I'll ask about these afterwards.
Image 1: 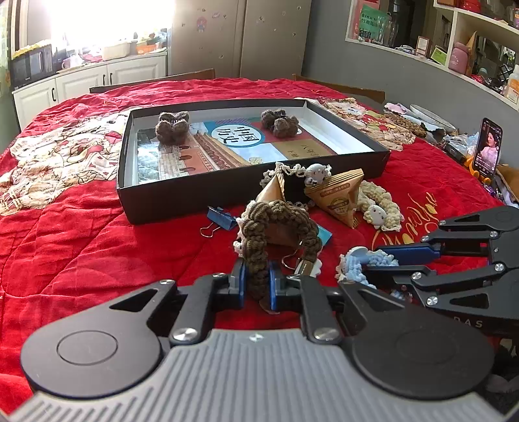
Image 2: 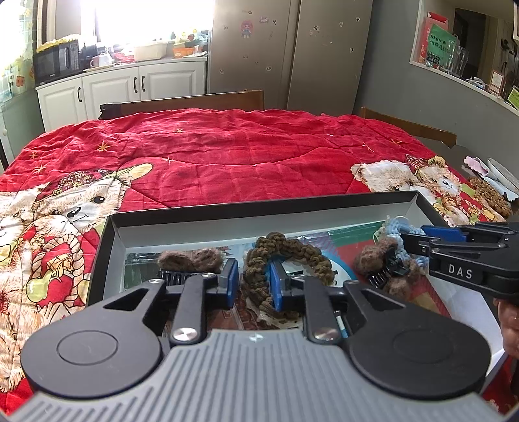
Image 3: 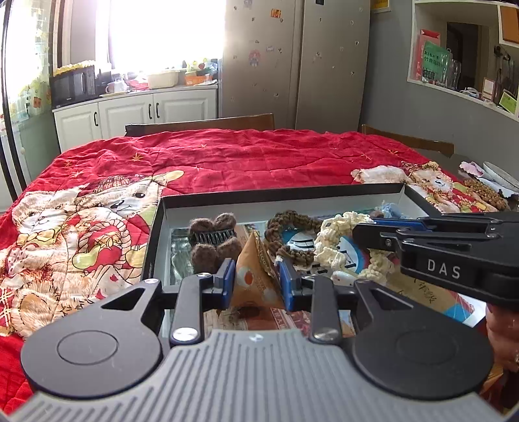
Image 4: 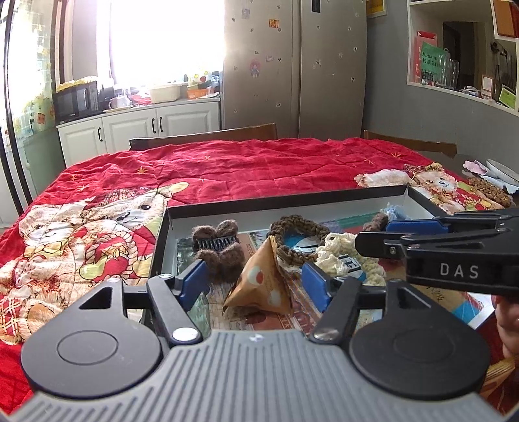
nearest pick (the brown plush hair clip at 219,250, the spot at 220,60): The brown plush hair clip at 219,250.
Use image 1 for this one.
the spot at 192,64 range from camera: 126 centimetres.
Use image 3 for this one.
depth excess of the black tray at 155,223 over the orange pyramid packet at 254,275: 6 centimetres.
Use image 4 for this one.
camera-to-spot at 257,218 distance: 26 centimetres.
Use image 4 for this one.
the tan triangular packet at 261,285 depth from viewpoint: 16 centimetres.
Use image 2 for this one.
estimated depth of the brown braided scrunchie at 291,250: 18 centimetres.
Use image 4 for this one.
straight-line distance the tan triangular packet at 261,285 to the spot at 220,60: 138 centimetres.
